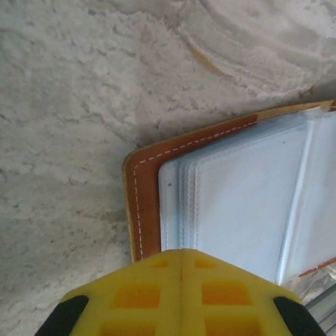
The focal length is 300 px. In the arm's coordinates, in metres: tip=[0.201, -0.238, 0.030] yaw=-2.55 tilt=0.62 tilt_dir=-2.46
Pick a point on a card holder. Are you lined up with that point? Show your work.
Card holder: at (248, 200)
Where the gripper would land if it went straight down: (165, 250)
Error right in the picture ≈ 0.034 m
Error up in the picture ≈ 0.010 m
Picture right, in the arm's axes = (cos(yaw), sin(yaw)) = (cos(-2.55), sin(-2.55)) = (-0.830, -0.558)
Picture up, in the arm's axes = (-sin(yaw), cos(yaw)) = (0.558, -0.830)
Move = error right × picture right + error up × picture up = 0.034 × (-0.830, -0.558) + 0.010 × (0.558, -0.830) = (-0.023, -0.027) m
Goal = tip + move = (0.201, -0.238) + (-0.023, -0.027) = (0.178, -0.265) m
Length of the move = √((-0.023)² + (-0.027)²) = 0.035 m
Lined up (within 0.02 m)? 0.035 ≥ 0.02, so no
